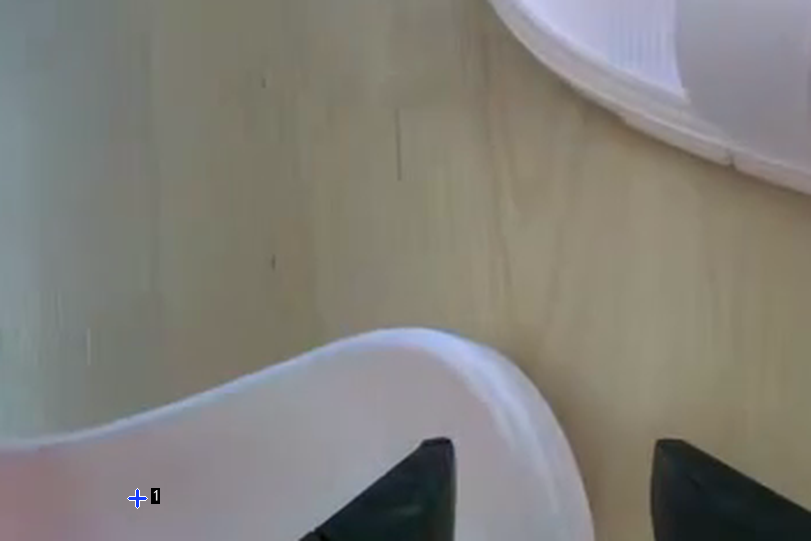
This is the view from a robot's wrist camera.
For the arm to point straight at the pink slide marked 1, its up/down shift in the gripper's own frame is 0.039 m down.
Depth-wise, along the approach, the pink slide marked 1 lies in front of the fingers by 0.057 m.
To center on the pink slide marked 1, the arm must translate left.
